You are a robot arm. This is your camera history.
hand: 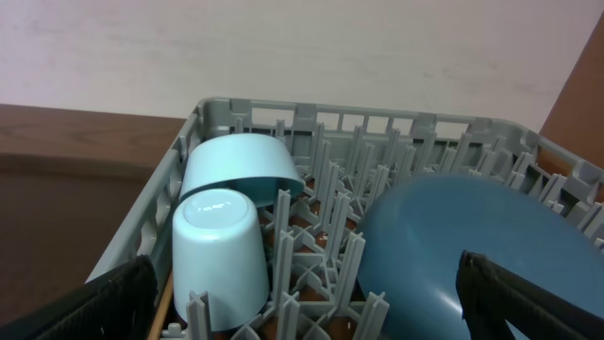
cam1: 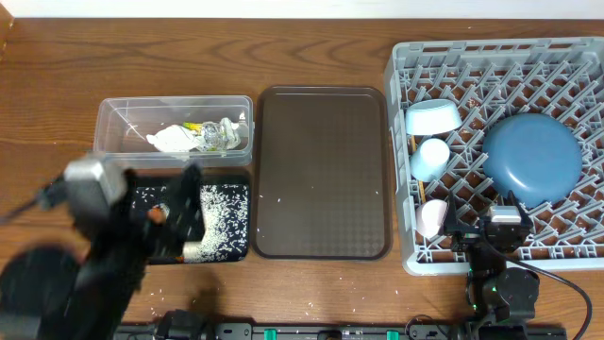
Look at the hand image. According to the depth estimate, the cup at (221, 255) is 19.6 centimeters from the camera.
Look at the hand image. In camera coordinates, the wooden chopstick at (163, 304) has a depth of 23.5 centimeters.
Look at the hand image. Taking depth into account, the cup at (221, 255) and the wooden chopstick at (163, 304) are 8.5 centimeters apart.
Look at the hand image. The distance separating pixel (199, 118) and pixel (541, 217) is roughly 37.7 centimeters.
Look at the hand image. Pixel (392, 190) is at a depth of 27.5 centimeters.
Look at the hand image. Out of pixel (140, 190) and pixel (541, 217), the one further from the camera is pixel (140, 190).
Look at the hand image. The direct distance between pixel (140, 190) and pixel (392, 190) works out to 30.8 centimeters.
